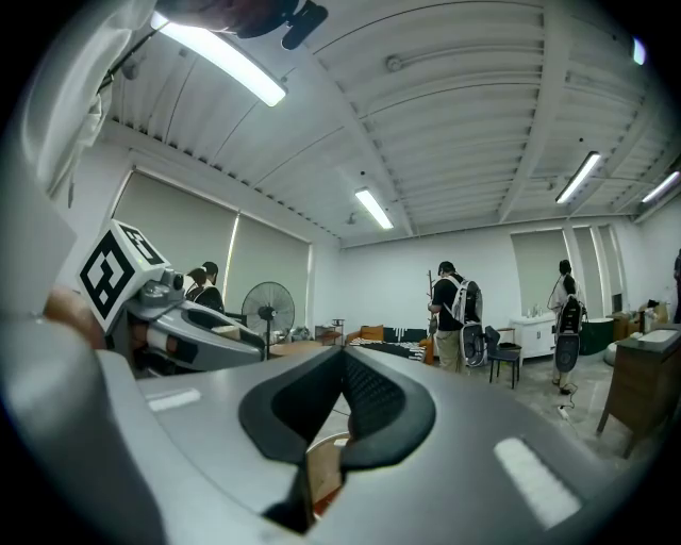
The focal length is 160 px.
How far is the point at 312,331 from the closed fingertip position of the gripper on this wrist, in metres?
3.437

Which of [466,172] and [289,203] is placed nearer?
[466,172]

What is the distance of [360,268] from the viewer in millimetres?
3994

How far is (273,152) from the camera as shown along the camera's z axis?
1.572 metres

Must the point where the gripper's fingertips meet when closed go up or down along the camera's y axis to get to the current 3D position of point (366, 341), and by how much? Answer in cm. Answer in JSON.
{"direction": "down", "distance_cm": 144.6}

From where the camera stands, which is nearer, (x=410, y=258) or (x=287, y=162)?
(x=287, y=162)

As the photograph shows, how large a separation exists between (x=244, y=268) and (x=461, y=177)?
3507 mm

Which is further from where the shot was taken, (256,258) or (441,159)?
(256,258)

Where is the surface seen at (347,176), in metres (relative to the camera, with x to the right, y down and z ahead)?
(0.062, -1.254, 1.998)

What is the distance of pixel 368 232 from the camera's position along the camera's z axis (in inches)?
148.04

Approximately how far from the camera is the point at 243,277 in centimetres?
232.7

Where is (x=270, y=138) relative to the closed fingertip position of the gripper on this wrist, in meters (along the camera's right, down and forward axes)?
(-0.776, -1.467, 1.273)

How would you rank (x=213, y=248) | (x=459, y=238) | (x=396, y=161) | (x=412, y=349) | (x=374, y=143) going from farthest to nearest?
(x=459, y=238)
(x=412, y=349)
(x=213, y=248)
(x=396, y=161)
(x=374, y=143)

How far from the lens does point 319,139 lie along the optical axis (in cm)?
144.3

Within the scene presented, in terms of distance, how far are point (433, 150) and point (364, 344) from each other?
328.5cm

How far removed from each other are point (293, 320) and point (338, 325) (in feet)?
5.446

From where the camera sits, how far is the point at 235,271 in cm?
222.6

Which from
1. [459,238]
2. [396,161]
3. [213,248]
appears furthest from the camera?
[459,238]

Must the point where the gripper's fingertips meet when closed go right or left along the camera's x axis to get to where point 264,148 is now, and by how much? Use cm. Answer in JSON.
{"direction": "left", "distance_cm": 90.3}

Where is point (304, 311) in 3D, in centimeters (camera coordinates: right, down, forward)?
(-81.5, 91.5, 333.4)

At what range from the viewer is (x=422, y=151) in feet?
4.854

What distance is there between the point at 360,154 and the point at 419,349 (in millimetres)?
3035

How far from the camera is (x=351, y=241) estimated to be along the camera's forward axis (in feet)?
13.536

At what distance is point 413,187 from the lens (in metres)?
2.123

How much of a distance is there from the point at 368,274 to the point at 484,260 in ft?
8.335

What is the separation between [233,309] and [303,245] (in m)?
1.925

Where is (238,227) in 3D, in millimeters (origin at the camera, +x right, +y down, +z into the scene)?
(-1679, -671, 2292)
